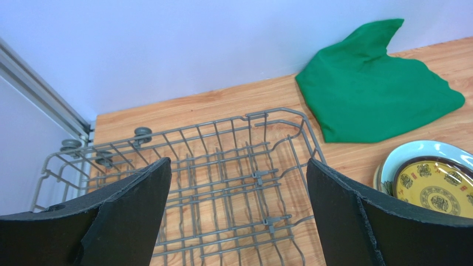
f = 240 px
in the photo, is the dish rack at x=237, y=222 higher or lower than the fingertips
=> Lower
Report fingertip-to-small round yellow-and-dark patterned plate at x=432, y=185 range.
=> 40.5 cm
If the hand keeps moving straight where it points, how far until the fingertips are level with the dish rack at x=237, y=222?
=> 6.5 cm
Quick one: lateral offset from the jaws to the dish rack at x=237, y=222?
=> Left by 0.4 cm
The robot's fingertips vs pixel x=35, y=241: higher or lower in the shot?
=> Higher
